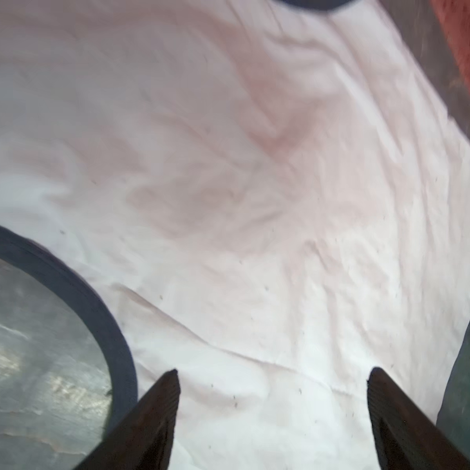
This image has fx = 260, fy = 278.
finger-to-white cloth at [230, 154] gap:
18.3 cm
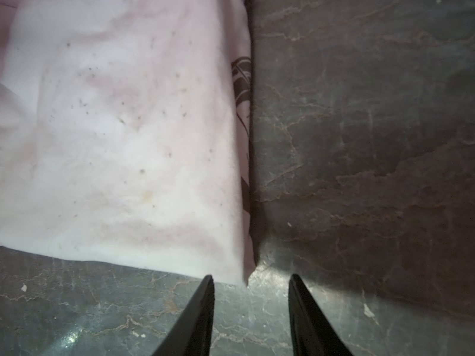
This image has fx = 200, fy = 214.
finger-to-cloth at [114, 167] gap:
11.8 cm
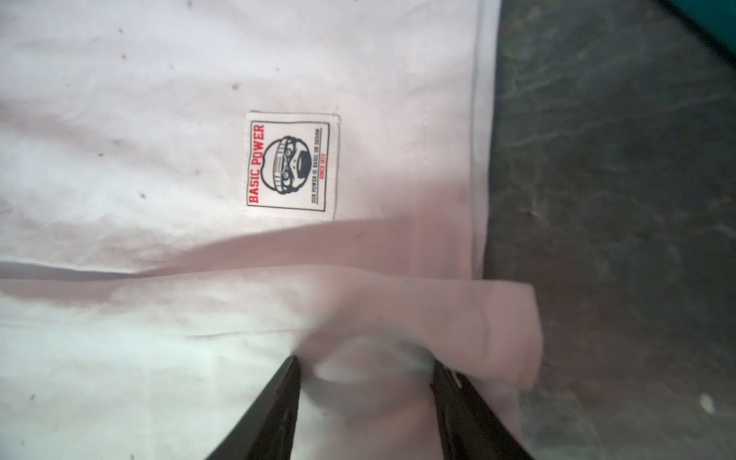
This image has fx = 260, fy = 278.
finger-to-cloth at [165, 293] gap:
7.6 cm
